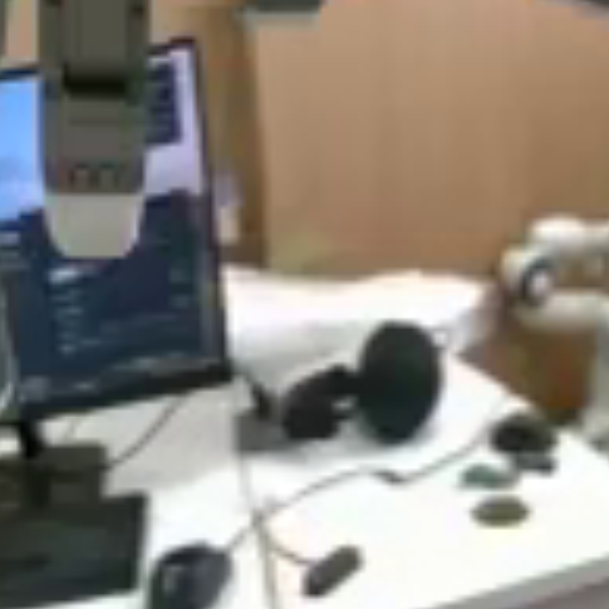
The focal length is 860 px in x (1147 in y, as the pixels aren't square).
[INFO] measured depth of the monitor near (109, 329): 1.026 m
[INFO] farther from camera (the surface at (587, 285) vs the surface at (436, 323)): The surface at (587, 285)
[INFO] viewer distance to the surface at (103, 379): 1.027 m
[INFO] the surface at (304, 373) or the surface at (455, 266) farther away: The surface at (455, 266)
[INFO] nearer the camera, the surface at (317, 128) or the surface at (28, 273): The surface at (28, 273)
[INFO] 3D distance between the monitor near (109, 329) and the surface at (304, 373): 0.271 m
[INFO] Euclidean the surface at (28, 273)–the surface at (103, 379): 0.133 m
